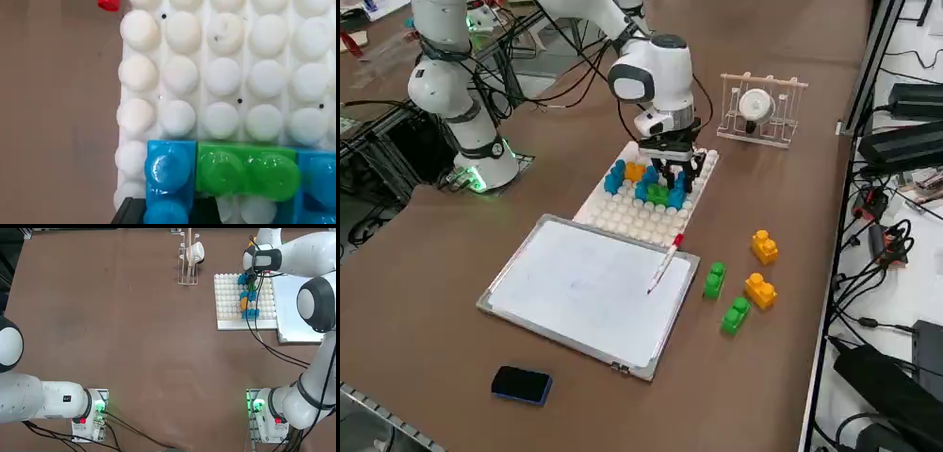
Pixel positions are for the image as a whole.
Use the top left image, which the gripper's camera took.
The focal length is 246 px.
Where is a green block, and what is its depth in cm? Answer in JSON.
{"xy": [246, 171], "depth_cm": 14.6}
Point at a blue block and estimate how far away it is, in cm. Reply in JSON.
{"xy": [165, 186], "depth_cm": 12.5}
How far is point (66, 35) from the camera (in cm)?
21.7
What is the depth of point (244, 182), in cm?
14.5
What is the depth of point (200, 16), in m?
0.179
